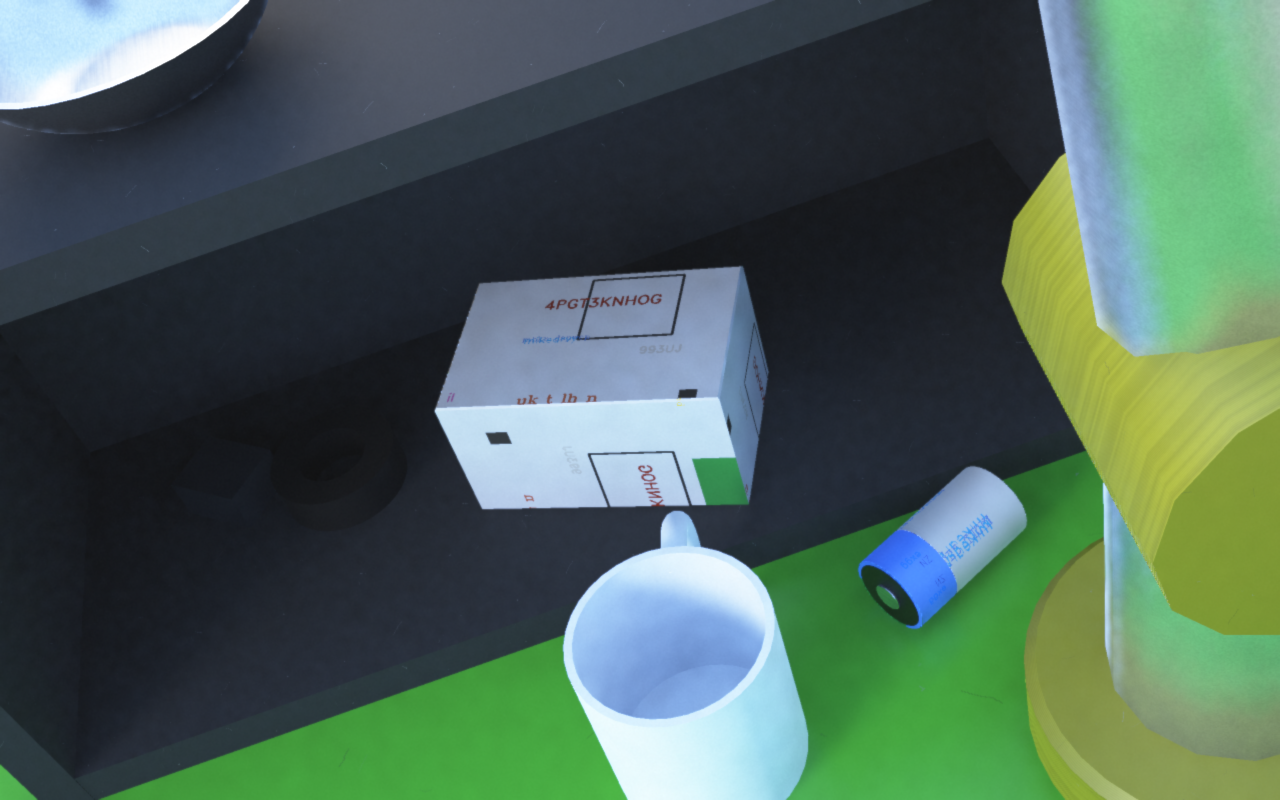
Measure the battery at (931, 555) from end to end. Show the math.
Actual span ~ 6.7 cm
Endpoints: (879, 605), (1006, 486)
Span in pixels = sqrt((1006 - 879)**2 + (605 - 486)**2) = 174 px
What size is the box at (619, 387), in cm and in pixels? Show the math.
Actual span ~ 13.9 cm
Endpoints: (442, 391), (765, 385)
Span in pixels = sqrt((765 - 442)**2 + (391 - 385)**2) = 323 px
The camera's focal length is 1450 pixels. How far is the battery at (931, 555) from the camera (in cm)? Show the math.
Distance = focal length * actual span / span in pixels = 1450 * 6.7 / 174 = 55.8 cm
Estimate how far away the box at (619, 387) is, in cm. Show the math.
Distance = focal length * actual span / span in pixels = 1450 * 13.9 / 323 = 62.4 cm
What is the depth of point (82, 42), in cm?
50.2
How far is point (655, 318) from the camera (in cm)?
59.8
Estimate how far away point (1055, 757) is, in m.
0.49
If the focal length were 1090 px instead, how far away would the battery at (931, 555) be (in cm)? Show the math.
Distance = focal length * actual span / span in pixels = 1090 * 6.7 / 174 = 42.0 cm
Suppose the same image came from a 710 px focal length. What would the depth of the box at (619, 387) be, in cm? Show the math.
Distance = focal length * actual span / span in pixels = 710 * 13.9 / 323 = 30.6 cm
